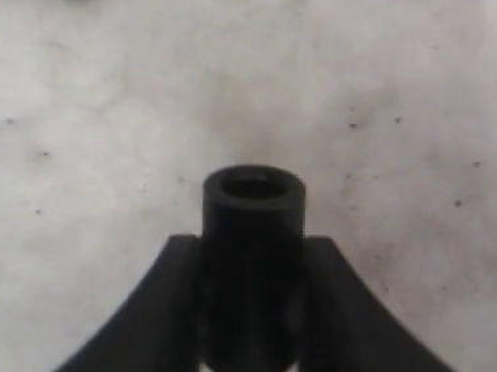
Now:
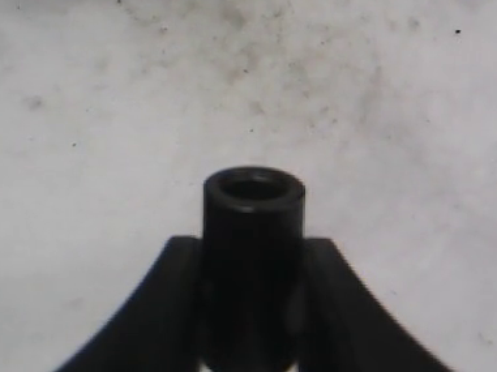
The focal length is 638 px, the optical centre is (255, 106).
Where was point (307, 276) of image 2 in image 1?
on the gripper
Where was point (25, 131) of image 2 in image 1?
out of view
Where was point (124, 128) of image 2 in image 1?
out of view
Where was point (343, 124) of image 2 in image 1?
out of view
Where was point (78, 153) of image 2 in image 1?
out of view
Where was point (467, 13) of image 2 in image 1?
out of view
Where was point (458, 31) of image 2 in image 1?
out of view
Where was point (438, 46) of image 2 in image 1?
out of view
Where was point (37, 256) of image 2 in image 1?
out of view
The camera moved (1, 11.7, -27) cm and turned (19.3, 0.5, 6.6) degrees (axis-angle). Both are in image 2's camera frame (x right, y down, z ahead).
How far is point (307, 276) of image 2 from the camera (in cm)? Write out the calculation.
Same point in image 1: it moves with the camera, so can't triangulate
Depth by eye ≈ 10.2 cm
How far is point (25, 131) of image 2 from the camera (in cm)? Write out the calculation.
Same point in image 1: out of view, so can't triangulate
Depth by eye ≈ 39.1 cm
